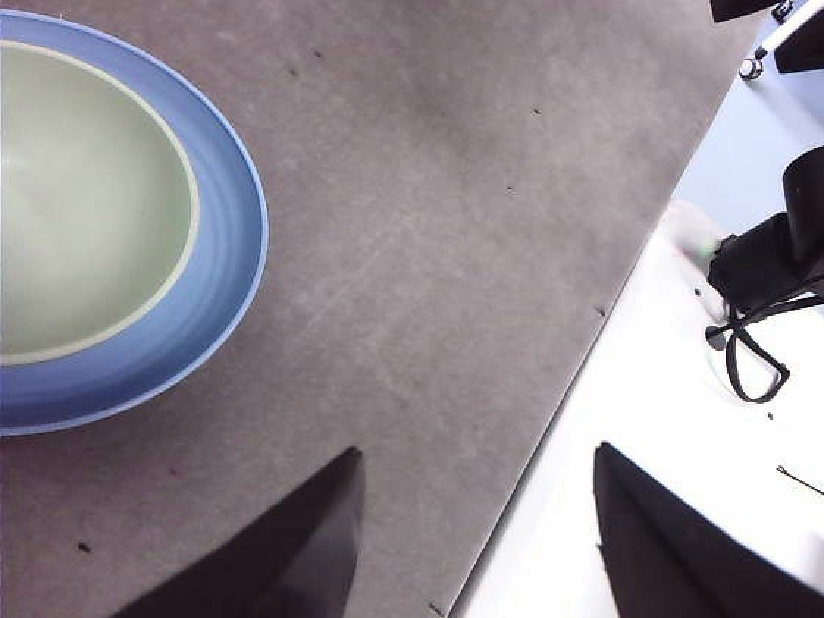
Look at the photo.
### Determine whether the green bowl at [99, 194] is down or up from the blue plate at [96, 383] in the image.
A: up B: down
A

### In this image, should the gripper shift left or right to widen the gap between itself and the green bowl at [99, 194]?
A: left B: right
B

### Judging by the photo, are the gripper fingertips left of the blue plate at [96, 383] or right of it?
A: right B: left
A

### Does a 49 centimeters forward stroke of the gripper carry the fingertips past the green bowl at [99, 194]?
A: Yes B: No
A

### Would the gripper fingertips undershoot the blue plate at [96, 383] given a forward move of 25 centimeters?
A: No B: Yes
A

